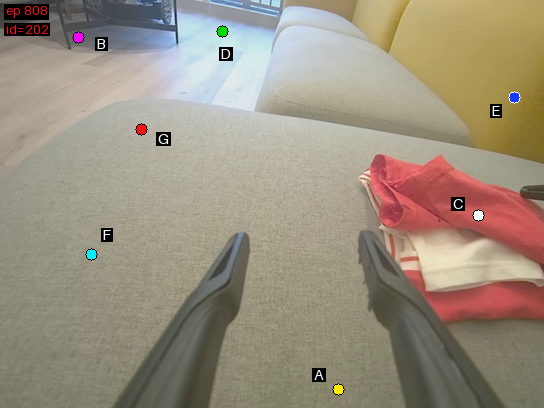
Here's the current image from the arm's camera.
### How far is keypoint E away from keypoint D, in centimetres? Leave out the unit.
280.3

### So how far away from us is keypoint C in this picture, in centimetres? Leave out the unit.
21.7

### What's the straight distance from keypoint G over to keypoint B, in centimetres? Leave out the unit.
212.7

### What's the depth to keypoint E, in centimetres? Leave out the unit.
59.6

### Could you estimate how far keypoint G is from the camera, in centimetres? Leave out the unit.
36.7

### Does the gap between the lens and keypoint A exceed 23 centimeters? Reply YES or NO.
NO

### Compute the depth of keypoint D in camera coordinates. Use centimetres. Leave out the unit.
277.6

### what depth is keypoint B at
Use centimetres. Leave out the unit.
190.8

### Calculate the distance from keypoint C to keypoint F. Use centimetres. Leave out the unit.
31.0

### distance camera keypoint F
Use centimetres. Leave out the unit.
21.4

